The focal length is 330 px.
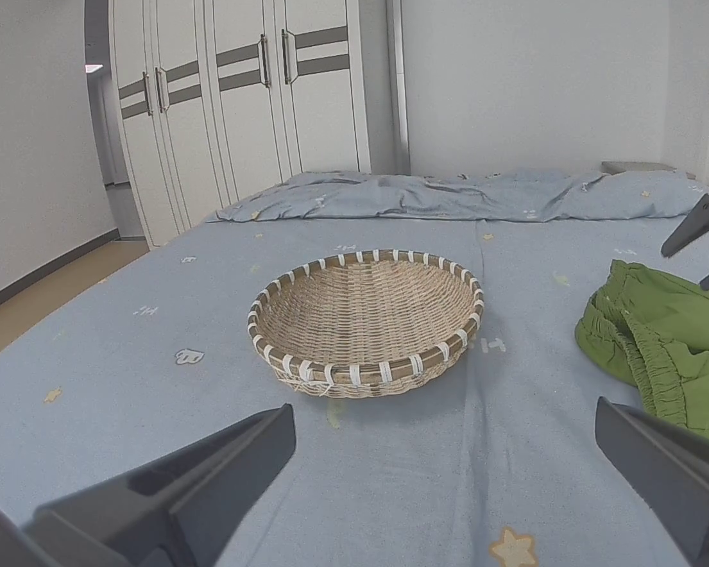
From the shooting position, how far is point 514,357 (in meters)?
0.363

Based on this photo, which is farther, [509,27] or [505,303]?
[509,27]

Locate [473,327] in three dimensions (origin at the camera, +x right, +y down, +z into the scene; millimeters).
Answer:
(118, 46, 321)

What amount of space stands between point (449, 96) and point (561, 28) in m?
0.733

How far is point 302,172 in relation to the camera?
1.396m

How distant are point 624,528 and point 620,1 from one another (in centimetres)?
220.2

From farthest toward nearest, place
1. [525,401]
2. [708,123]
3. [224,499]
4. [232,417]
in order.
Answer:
[708,123], [232,417], [525,401], [224,499]

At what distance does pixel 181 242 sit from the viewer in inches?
38.65

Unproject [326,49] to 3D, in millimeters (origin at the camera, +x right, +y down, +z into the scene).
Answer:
(-167, -964, 1220)

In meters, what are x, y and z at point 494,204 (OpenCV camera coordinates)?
(0.367, -0.208, 0.811)

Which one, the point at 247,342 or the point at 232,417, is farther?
the point at 247,342

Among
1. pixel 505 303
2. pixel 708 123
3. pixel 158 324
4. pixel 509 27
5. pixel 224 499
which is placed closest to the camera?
pixel 224 499

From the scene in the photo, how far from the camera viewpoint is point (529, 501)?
217 mm

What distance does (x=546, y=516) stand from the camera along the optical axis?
0.665 ft

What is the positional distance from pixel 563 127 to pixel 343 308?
1.711 metres

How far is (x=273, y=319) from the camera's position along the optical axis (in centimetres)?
44.0

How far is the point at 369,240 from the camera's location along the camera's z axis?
77.7 centimetres

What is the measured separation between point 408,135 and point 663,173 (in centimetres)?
133.2

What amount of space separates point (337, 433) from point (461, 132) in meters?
1.765

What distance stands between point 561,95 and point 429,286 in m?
1.655

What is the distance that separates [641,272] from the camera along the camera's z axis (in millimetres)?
375

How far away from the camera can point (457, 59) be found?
58.23 inches

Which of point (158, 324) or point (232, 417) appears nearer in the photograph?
point (232, 417)
